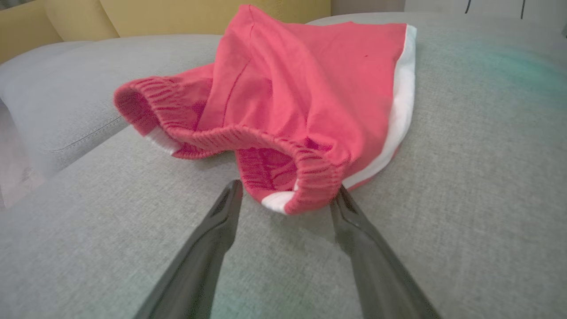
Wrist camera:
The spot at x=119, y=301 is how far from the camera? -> The depth is 9.8 cm.
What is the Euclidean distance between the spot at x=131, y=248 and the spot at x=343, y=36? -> I get 26.7 cm.
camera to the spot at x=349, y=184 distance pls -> The camera is 12.0 cm from the spot at x=349, y=184.
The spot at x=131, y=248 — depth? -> That's 11.7 cm.
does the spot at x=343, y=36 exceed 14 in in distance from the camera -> no
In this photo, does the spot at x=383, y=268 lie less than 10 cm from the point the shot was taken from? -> yes
